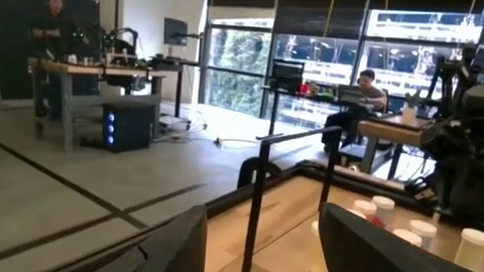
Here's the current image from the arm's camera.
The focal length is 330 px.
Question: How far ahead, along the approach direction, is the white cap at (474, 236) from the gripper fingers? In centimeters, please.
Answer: Roughly 20.3 centimeters.

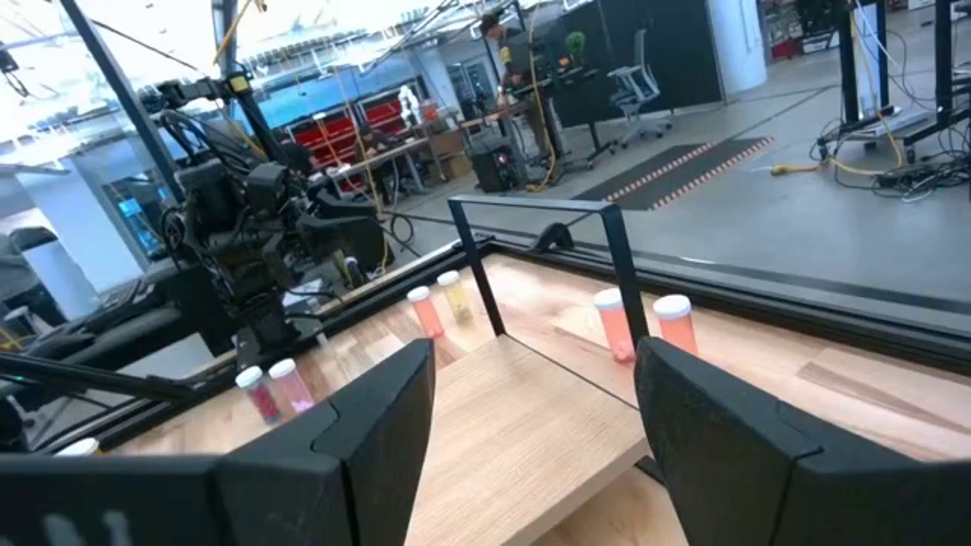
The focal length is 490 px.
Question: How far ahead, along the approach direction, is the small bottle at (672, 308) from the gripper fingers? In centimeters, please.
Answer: Roughly 21.4 centimeters.

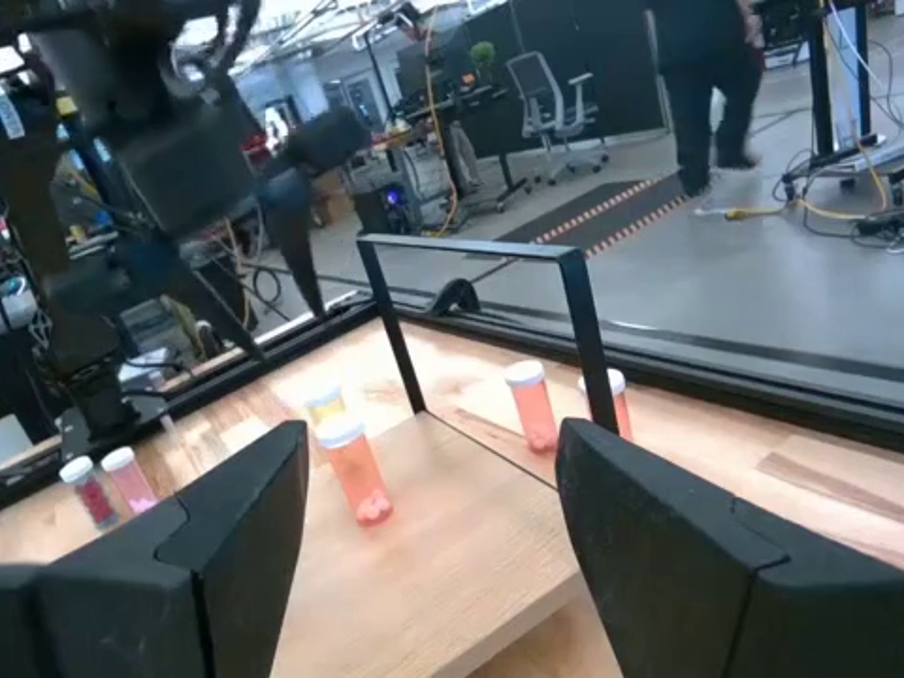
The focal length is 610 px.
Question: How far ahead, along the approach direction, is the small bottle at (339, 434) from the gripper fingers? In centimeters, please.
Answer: Roughly 22.1 centimeters.

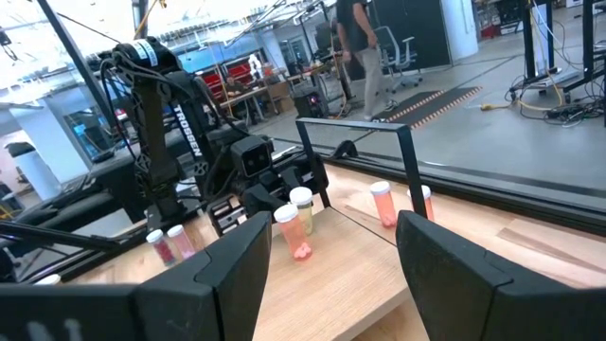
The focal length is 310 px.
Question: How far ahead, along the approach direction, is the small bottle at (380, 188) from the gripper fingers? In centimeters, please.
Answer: Roughly 25.4 centimeters.

